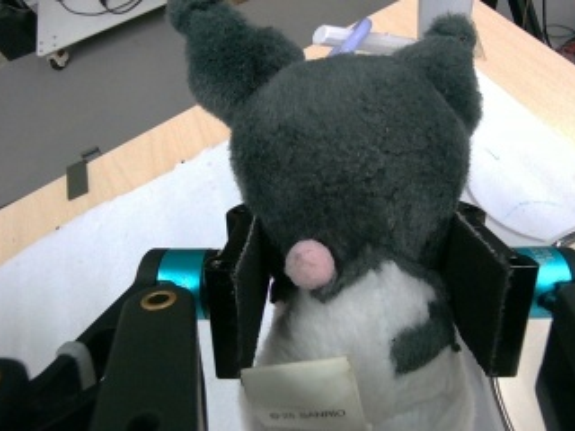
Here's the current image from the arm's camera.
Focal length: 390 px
Q: In the actual world, point x=279, y=404 is how far from point x=148, y=20? Answer in centimeters.
A: 190.6 centimetres
Q: How much distance separates the camera from point x=126, y=270? Answer in centimeters.
A: 30.7 centimetres
Q: What's the camera depth reading for the white paper tag seen at x=306, y=395? Answer in centimeters.
A: 7.4 centimetres
Q: Is point x=333, y=173 more distant from the camera than 5 centimetres?
A: yep
Q: how about point x=279, y=404, is it farther than 4 centimetres from the camera
A: yep
Q: the camera and point x=108, y=119 more than 200 centimetres apart?
A: nope
Q: For this photo, is point x=486, y=63 or point x=148, y=20 closer to the camera?
A: point x=486, y=63
Q: How far is point x=354, y=205 from where the picture was taken? Answer in centimeters.
A: 8.3 centimetres
